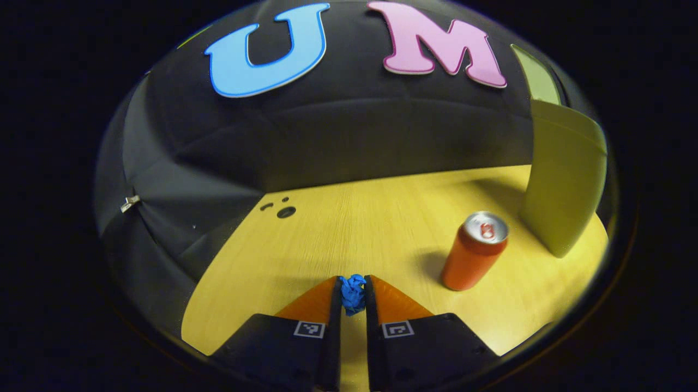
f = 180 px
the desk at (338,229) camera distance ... 341mm
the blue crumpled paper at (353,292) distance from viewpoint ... 123mm
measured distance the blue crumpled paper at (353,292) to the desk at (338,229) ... 221mm
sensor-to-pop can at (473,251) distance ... 142mm
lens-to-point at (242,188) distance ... 483mm
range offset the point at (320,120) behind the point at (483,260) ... 214mm
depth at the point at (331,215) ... 386mm
